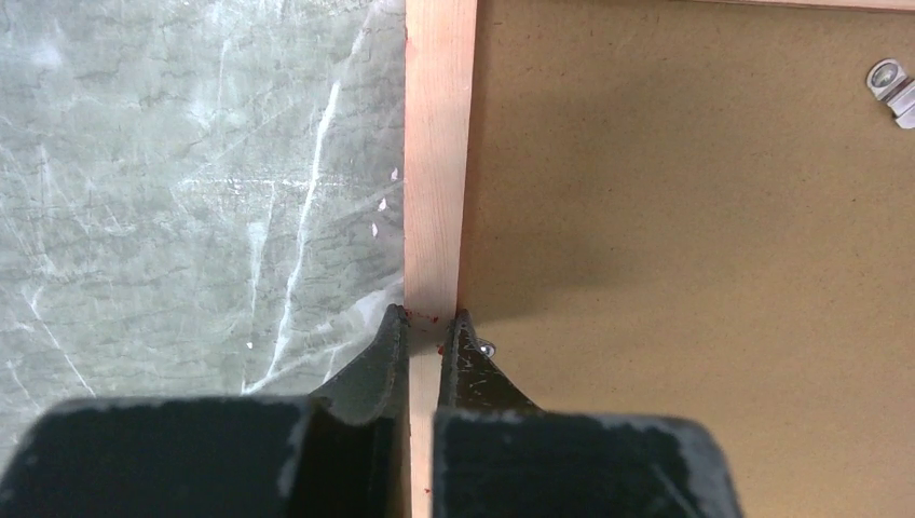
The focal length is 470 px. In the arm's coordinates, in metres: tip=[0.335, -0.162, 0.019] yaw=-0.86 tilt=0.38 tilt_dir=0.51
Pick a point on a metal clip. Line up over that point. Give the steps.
Metal clip: at (890, 85)
Spot straight below the gripper: (436, 304)
Gap right in the image: about 0.118 m
Gap up in the image: about 0.071 m
Image right, in the arm's axes = (cos(yaw), sin(yaw)) = (cos(-0.86), sin(-0.86)) = (0.652, -0.758)
Image up, in the arm's axes = (-sin(yaw), cos(yaw)) = (0.758, 0.652)
Move = gap right * image right + gap up * image up = 0.118 * (0.652, -0.758) + 0.071 * (0.758, 0.652) = (0.131, -0.043) m
Goal = tip + move = (0.335, -0.162) + (0.131, -0.043) = (0.466, -0.205) m
Distance to move = sqrt(0.131^2 + (-0.043)^2) = 0.138 m
Already lined up (within 0.02 m)? 0.138 >= 0.02, so no
